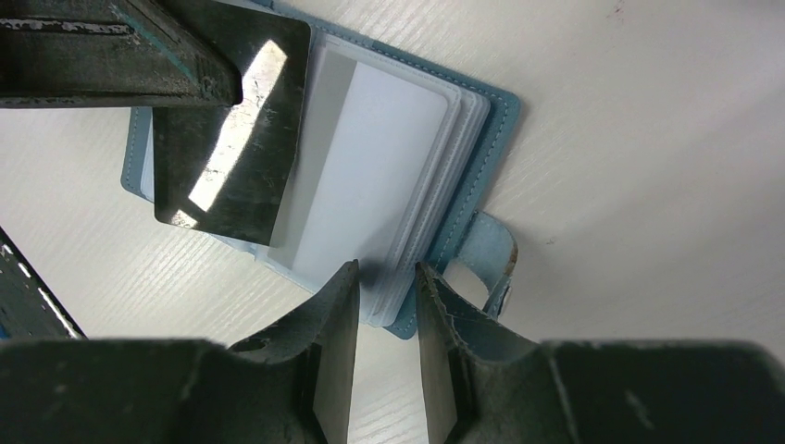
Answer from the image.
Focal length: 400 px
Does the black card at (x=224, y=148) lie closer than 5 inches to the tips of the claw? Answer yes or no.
Yes

